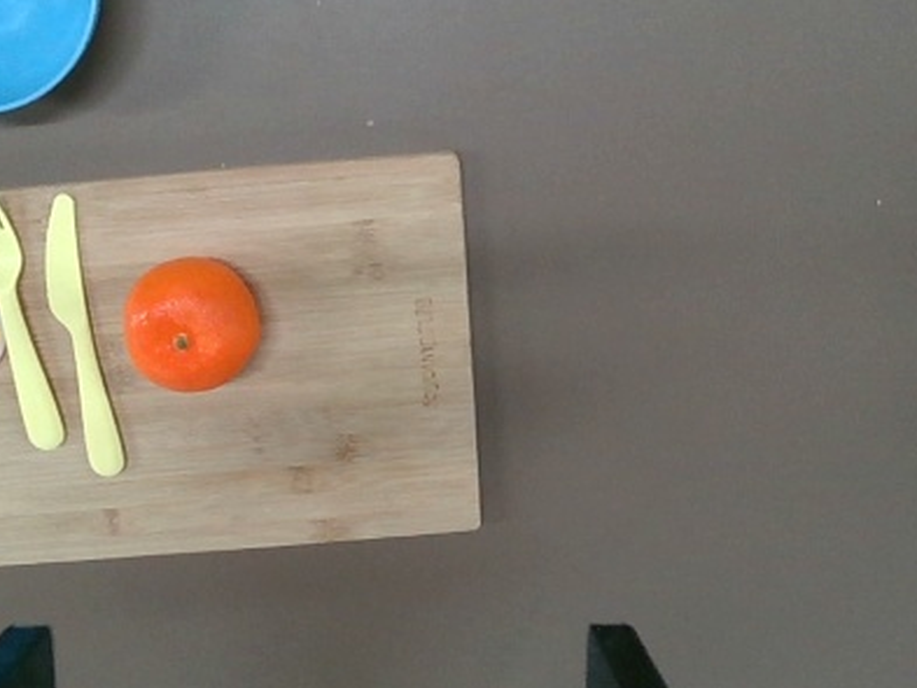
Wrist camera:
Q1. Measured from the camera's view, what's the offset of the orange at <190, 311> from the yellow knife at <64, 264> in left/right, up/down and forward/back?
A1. Right: 8.4 cm; down: 2.7 cm; back: 4.6 cm

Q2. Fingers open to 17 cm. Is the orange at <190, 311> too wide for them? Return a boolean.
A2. False

